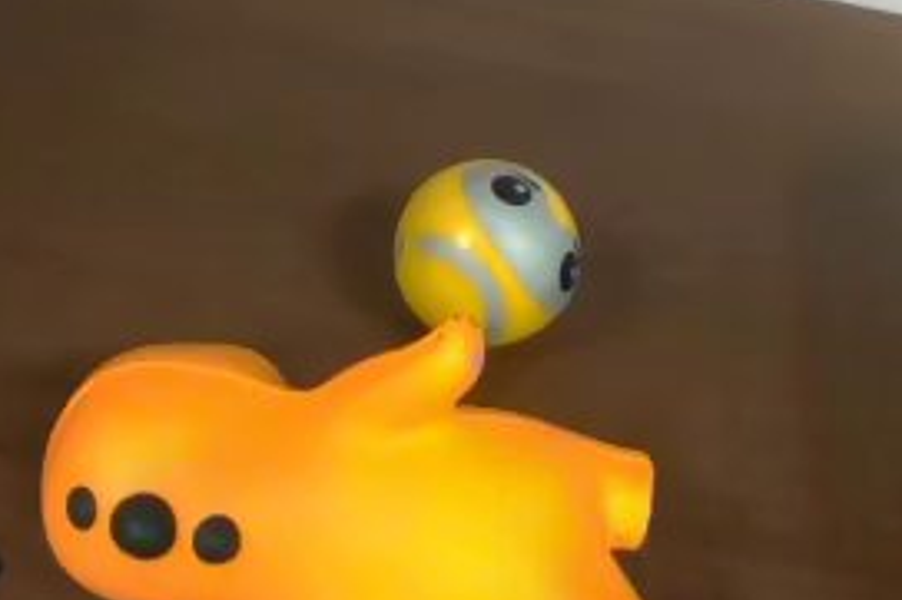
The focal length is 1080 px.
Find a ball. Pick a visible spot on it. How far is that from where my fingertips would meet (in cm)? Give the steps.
Where the fingertips would meet: pixel (485, 539), depth ≈ 9.5 cm
Ball: pixel (485, 233), depth ≈ 30.6 cm
Ahead = object depth − fingertip depth = 30.6 − 9.5 = 21.1 cm
Right of the fingertips ≈ -0.2 cm
Down from the fingertips ≈ -1.2 cm
Total distance = √(ahead² + right² + down²) = √(21.1² + (-0.2)² + (-1.2)²) = 21.1 cm
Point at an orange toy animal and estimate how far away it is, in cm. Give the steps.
Pixel: (353, 518)
Edge pixels: (64, 565), (649, 518)
Size in pixels = √((649 − 64)² + (565 − 518)²) = 587 px
Actual size ≈ 12.4 cm
Distance from the camera = focal length × actual size ÷ size in pixels = 1080 × 12.4 ÷ 587 = 22.8 cm
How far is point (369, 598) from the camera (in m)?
0.213
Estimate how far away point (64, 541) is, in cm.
22.5
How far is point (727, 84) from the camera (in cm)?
50.5
